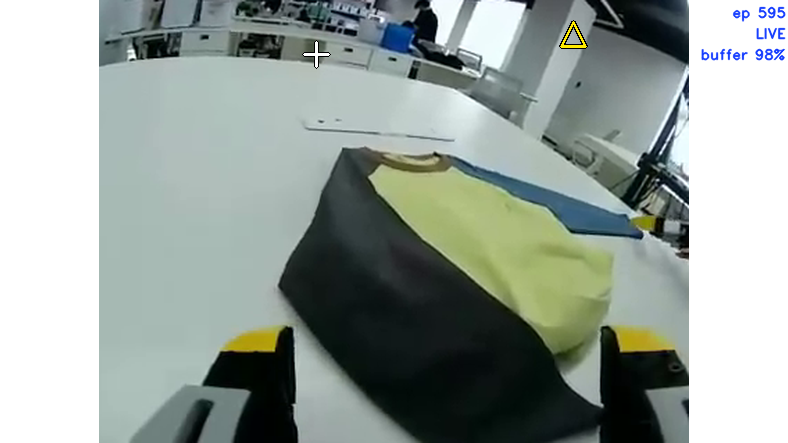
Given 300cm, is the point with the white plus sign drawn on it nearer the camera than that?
yes
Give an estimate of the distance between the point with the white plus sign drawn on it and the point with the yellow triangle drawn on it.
373.5cm
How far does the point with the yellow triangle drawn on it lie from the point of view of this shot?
312.3cm
